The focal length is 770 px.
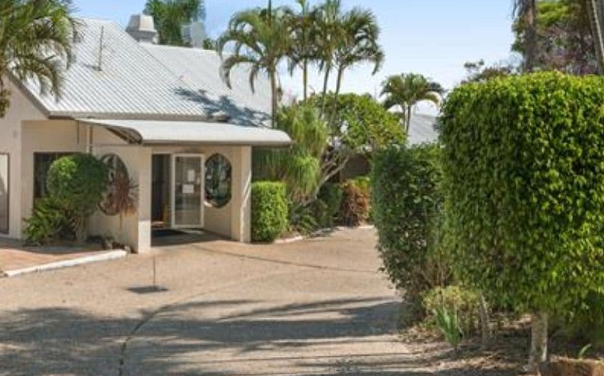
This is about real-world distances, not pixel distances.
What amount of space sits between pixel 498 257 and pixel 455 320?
69.8 inches

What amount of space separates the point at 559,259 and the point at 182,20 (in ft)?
130

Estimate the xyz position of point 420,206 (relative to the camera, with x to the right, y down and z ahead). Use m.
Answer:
(1.53, 0.23, 10.28)

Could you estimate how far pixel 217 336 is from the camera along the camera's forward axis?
984 cm

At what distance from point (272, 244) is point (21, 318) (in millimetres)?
10363

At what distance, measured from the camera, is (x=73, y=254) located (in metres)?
16.9

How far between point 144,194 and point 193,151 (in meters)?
3.50

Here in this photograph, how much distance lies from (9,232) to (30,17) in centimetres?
726

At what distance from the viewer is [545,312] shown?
752 centimetres

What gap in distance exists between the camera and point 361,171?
96.2ft

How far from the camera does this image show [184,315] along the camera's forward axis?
11268 mm

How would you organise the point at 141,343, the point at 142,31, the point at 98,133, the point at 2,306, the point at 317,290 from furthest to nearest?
the point at 142,31 > the point at 98,133 > the point at 317,290 > the point at 2,306 > the point at 141,343

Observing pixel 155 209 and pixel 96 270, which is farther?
pixel 155 209

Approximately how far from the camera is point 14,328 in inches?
392

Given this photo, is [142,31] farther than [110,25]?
Yes

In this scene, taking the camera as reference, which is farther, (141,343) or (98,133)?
(98,133)

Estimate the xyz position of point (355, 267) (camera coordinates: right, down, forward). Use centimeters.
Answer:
(113, 170, 1688)

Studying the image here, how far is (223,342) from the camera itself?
949 cm

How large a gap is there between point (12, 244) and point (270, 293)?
8107 mm

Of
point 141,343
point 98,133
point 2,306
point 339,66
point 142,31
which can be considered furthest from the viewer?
point 142,31

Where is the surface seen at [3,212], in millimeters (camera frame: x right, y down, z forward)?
(-8070, 681, 20338)

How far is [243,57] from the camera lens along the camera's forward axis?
71.5 feet

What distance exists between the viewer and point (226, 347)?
920 centimetres
